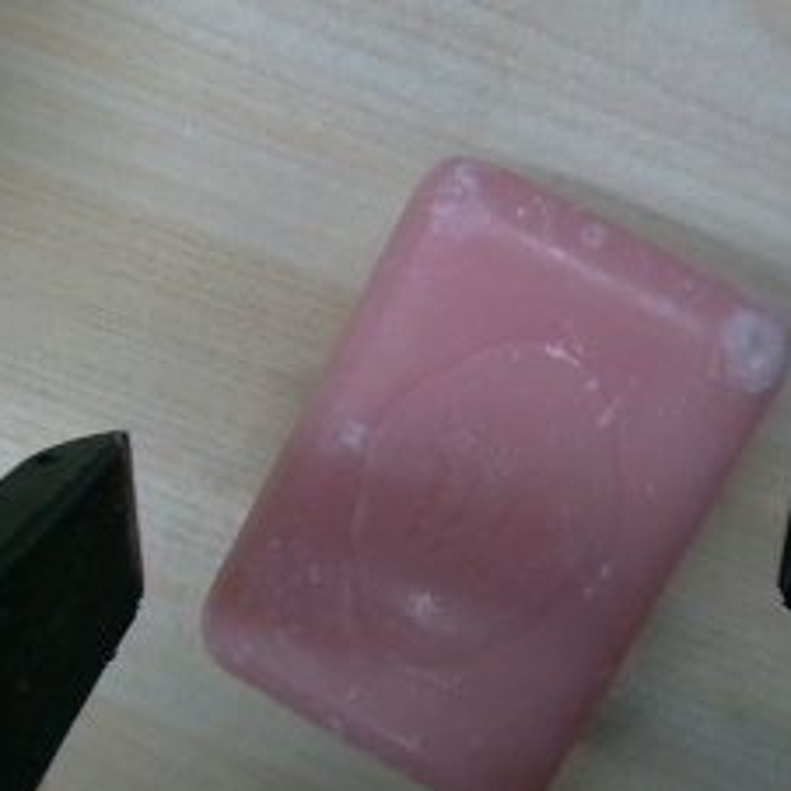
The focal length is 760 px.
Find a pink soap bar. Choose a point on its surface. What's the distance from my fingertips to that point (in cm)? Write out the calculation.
Where the fingertips would meet: at (450, 463), depth ~ 11.2 cm
Pink soap bar: at (554, 376), depth ~ 9.4 cm
Forward = object depth - fingertip depth = 9.4 - 11.2 = -1.8 cm
Right of the fingertips ~ 1.1 cm
Down from the fingertips ~ -1.2 cm
Total distance = sqrt(forward**2 + right**2 + down**2) = sqrt((-1.8)**2 + 1.1**2 + (-1.2)**2) = 2.4 cm
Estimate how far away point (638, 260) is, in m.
0.09
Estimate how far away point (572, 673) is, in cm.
9.7
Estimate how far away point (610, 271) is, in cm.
9.3
